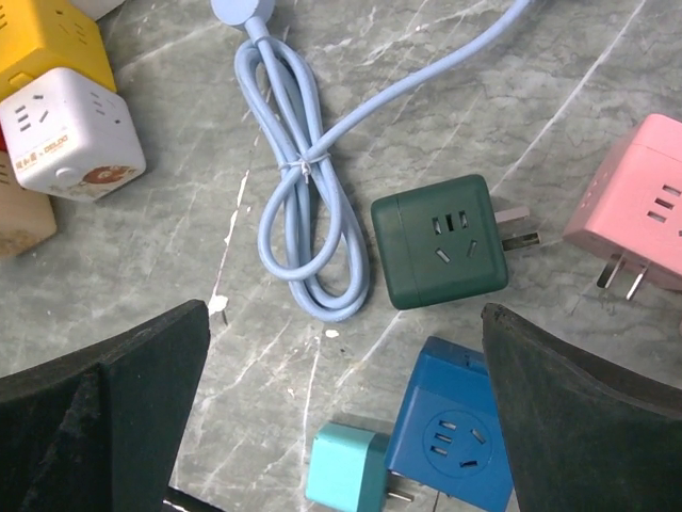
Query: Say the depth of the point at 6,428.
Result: 6.8 cm.
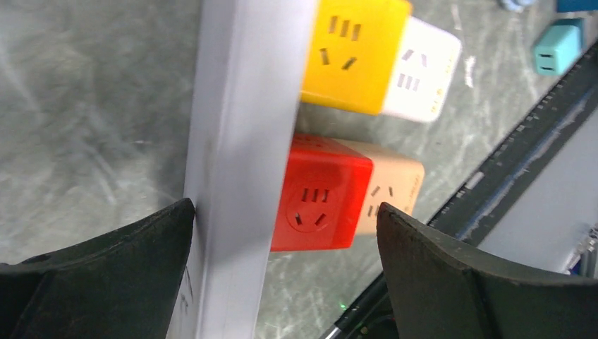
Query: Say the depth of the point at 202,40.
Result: 16.1 cm.
